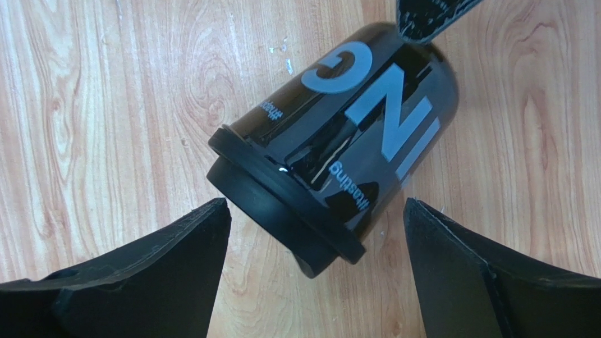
1. What's nearer the camera in this picture, the spot at (x=185, y=300) or the spot at (x=506, y=101)?
The spot at (x=185, y=300) is the nearer one.
2. From this vantage point, how far off is the spot at (x=22, y=68)?
Roughly 21.4 cm.
3. How far away from the viewer does the spot at (x=62, y=101) sit?
Around 21.5 cm.
4. Which is closer to where the photo was taken from, the spot at (x=380, y=118) or the spot at (x=93, y=108)?
The spot at (x=380, y=118) is in front.
